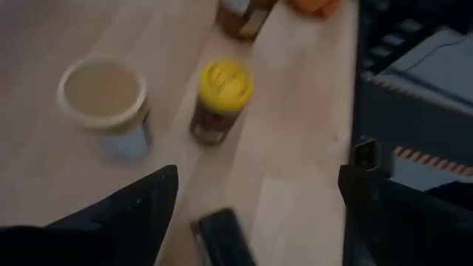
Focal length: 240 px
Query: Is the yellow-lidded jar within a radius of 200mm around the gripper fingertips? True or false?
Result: True.
